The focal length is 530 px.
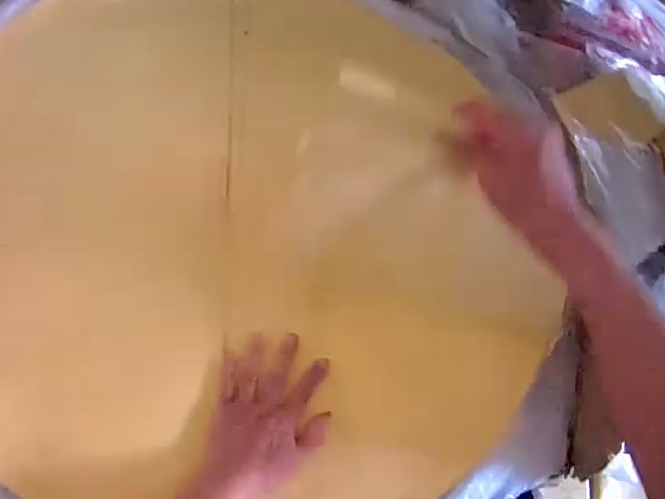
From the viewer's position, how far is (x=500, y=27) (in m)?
0.788

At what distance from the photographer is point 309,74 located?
0.717 metres

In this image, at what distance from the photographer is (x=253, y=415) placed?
1.574 feet

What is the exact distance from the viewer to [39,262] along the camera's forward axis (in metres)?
0.552

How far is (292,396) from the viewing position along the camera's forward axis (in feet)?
1.653

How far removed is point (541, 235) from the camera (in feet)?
1.117

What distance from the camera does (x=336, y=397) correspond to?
1.719 feet

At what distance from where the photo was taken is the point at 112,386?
543 mm
